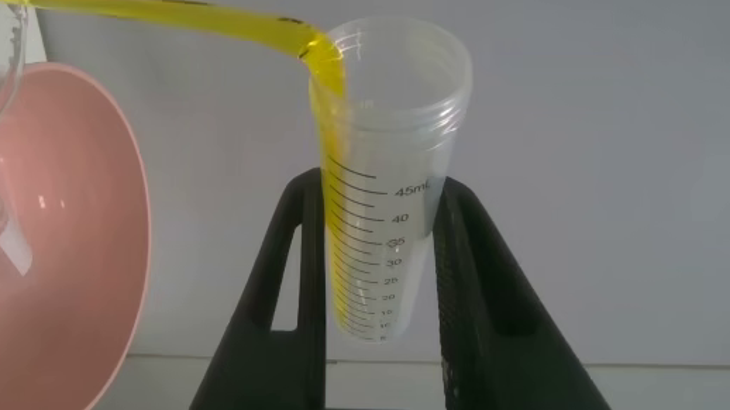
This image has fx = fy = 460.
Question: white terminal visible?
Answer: no

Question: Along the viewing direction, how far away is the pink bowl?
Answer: 23.1 cm.

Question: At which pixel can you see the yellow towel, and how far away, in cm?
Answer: I can't spot any yellow towel.

